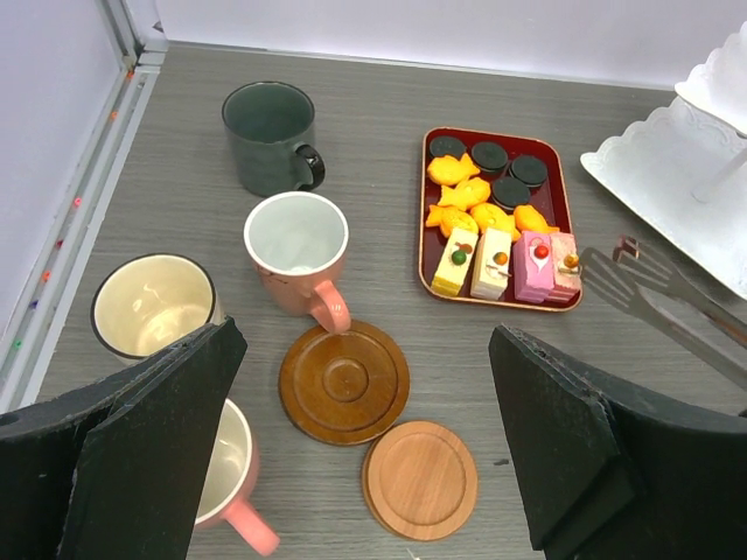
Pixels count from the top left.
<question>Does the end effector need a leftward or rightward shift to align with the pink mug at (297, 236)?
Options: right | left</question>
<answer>left</answer>
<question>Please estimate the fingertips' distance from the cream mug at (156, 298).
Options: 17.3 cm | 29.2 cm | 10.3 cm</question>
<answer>29.2 cm</answer>
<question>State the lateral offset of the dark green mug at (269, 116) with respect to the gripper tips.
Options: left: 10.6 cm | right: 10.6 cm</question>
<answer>left: 10.6 cm</answer>
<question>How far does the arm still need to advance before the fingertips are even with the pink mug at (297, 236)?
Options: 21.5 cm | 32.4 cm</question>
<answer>21.5 cm</answer>
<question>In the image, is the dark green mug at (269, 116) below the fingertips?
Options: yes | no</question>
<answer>no</answer>
